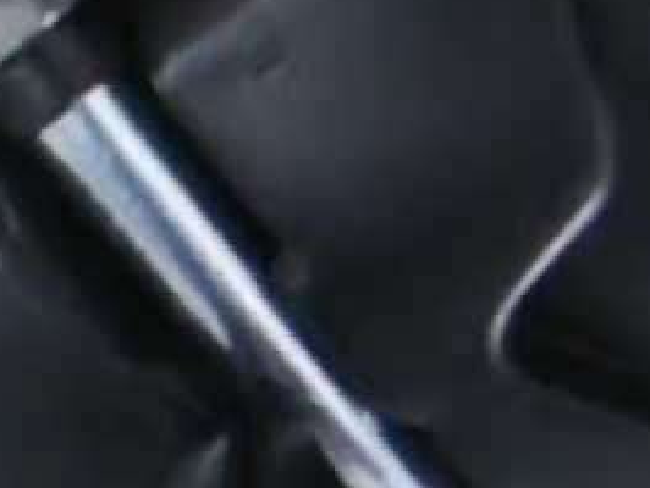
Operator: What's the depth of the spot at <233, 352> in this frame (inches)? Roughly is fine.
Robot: Depth: 5 in.
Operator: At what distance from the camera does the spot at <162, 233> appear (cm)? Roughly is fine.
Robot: 11 cm.
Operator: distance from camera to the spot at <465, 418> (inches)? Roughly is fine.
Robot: The depth is 5 in.
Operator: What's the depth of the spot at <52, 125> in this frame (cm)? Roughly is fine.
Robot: Around 11 cm.
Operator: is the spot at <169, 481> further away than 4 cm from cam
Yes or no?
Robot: Yes
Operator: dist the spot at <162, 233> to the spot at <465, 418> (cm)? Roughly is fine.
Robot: Estimated: 3 cm.
